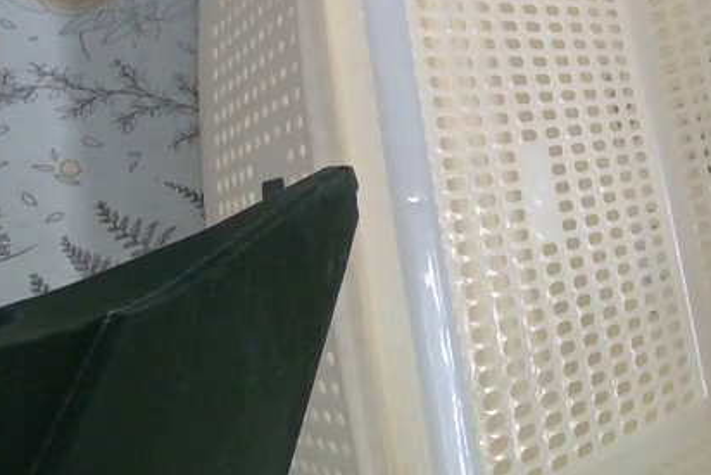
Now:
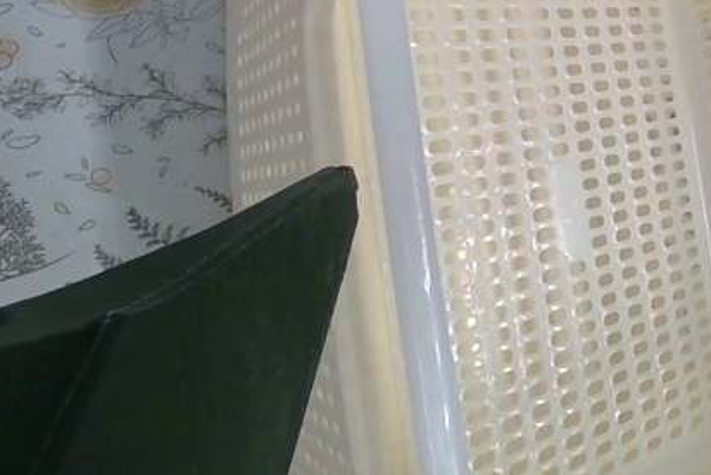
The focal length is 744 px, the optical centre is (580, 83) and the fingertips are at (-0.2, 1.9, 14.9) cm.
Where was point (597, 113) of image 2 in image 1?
[563, 103]
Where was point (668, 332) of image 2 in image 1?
[639, 316]
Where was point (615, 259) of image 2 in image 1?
[585, 243]
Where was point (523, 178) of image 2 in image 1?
[495, 161]
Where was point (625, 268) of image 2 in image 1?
[595, 252]
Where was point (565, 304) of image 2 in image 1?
[538, 284]
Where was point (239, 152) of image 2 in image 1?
[212, 144]
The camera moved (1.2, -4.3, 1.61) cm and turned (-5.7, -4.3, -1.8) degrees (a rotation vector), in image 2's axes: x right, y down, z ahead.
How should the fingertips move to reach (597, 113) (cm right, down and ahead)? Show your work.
In image 1: (563, 103)
Lens distortion: small
Corrected for the turn = (563, 103) rotated by (5.7, 4.3, 1.8) degrees = (619, 29)
Disparity in y = 29 - 113 = -84 px
Pixels from centre = 29 - 83 = -54 px
Depth = (focal length * move down - pixels from centre * move ahead) / disparity = (744 * (-4.3) - (-54) * 1.61) / (-84) = (-3199.2 - (-86.94)) / (-84) = -3112.26 / (-84) = 37.1 cm
Right of the camera = (x - centre x) * depth / focal length = (597 - 580) * 37.1 / 744 = 0.8 cm
Down from the camera = (y - centre y) * depth / focal length = (113 - 83) * 37.1 / 744 = 1.5 cm
Offset = (right, down, depth) - fingertips = (0.8, 1.5, 37.1) - (-0.2, 1.9, 14.9) = (1.0, -0.4, 22.2) cm
Between the fingers? no
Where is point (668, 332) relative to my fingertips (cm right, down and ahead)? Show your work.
In image 1: (639, 316)
Lens distortion: small
Corrected for the turn = (639, 316) rotated by (5.7, 4.3, 1.8) degrees = (687, 241)
Disparity in y = 241 - 332 = -91 px
Pixels from centre = 241 - 83 = 158 px
Depth = (focal length * move down - pixels from centre * move ahead) / disparity = (744 * (-4.3) - 158 * 1.61) / (-91) = (-3199.2 - 254.38) / (-91) = -3453.58 / (-91) = 38.0 cm
Right of the camera = (x - centre x) * depth / focal length = (668 - 580) * 38.0 / 744 = 4.5 cm
Down from the camera = (y - centre y) * depth / focal length = (332 - 83) * 38.0 / 744 = 12.7 cm
Offset = (right, down, depth) - fingertips = (4.5, 12.7, 38.0) - (-0.2, 1.9, 14.9) = (4.7, 10.8, 23.1) cm
Between the fingers? no
